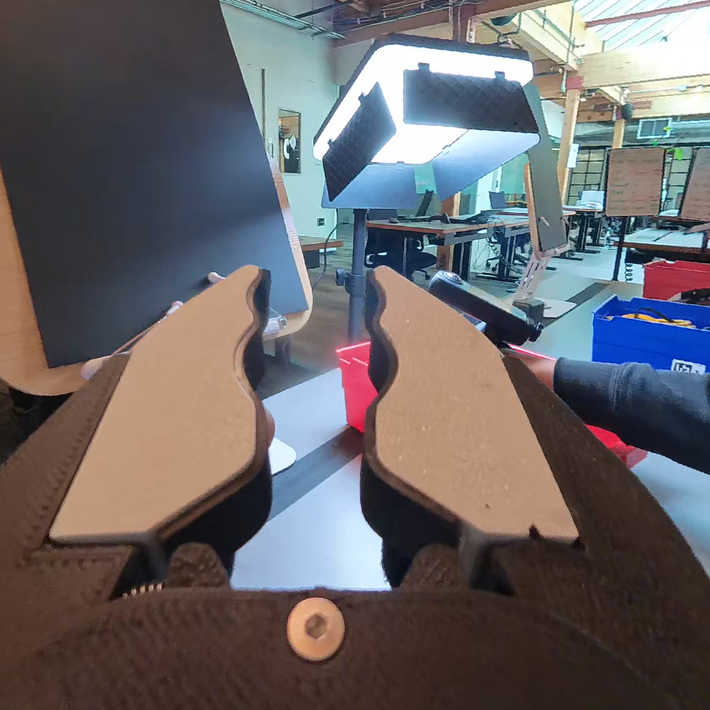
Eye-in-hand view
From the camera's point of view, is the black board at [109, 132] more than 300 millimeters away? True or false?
true
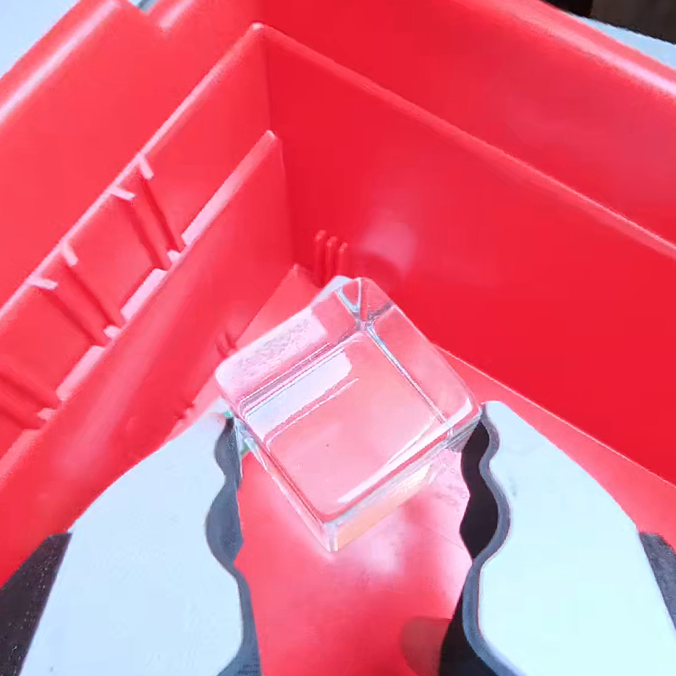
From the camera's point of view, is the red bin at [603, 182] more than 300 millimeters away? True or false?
false
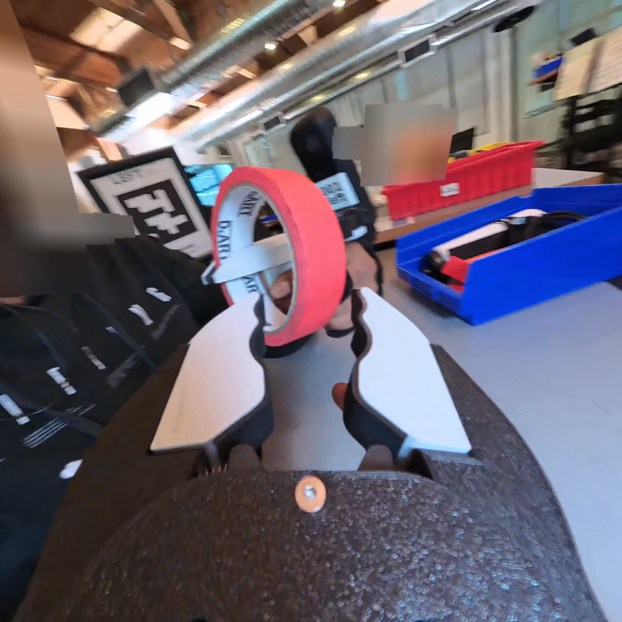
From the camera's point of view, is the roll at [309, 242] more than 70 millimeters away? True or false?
true
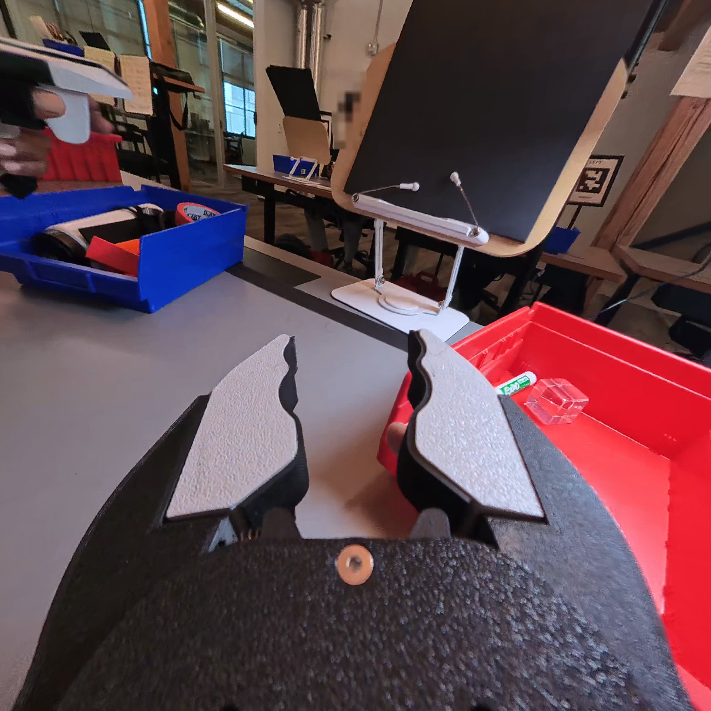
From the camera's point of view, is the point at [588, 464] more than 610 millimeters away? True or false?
false
